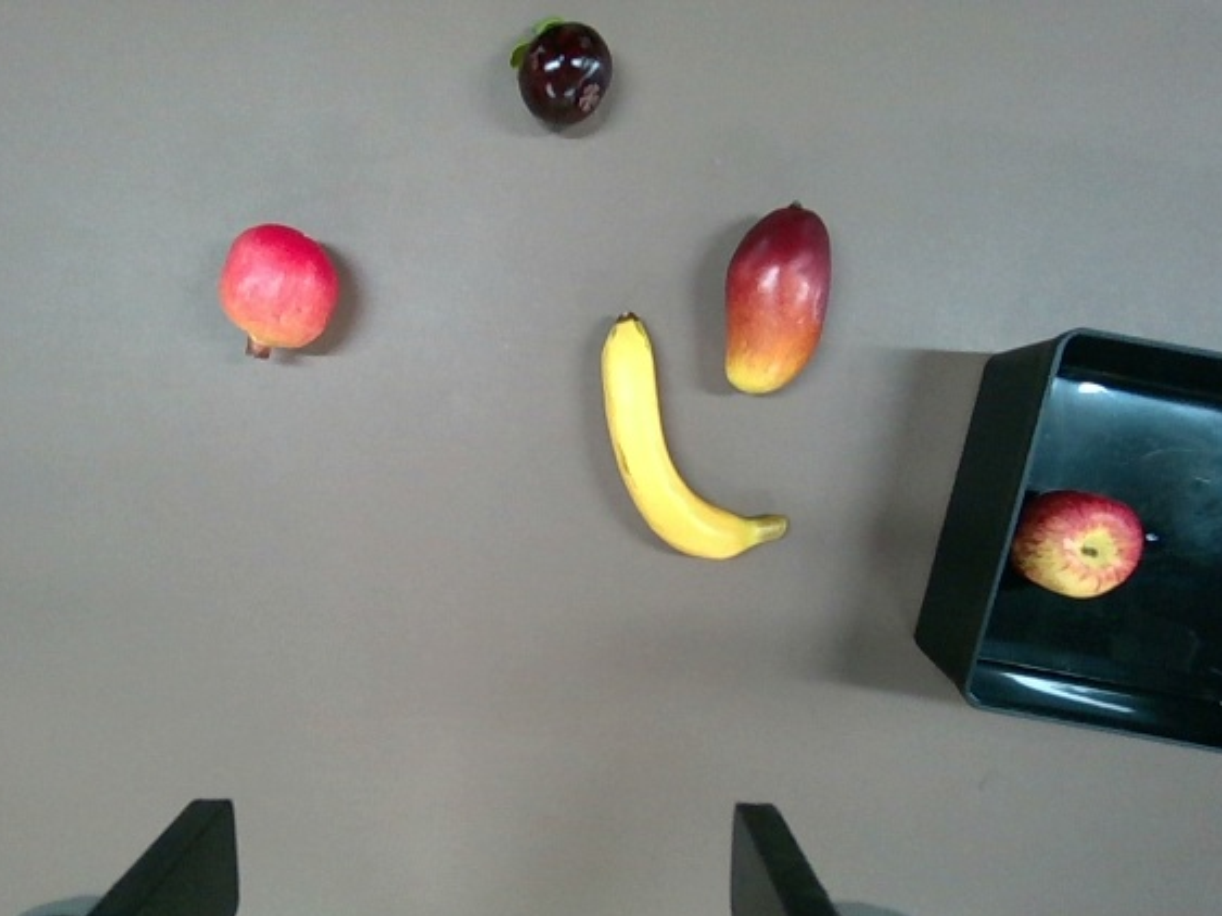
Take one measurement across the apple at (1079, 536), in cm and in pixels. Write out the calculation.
Actual size: about 7.0 cm
Opposite edges: (1065, 595), (1090, 492)
Size in pixels = sqrt((1090 - 1065)^2 + (595 - 492)^2) = 106 px
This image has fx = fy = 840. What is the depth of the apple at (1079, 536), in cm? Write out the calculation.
Depth = focal length * actual size / size in pixels = 840 * 7.0 / 106 = 55.5 cm
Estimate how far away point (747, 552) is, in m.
0.623
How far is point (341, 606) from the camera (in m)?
0.639
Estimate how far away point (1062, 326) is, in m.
0.590
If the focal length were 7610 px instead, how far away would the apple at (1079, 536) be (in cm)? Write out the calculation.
Depth = focal length * actual size / size in pixels = 7610 * 7.0 / 106 = 502.5 cm
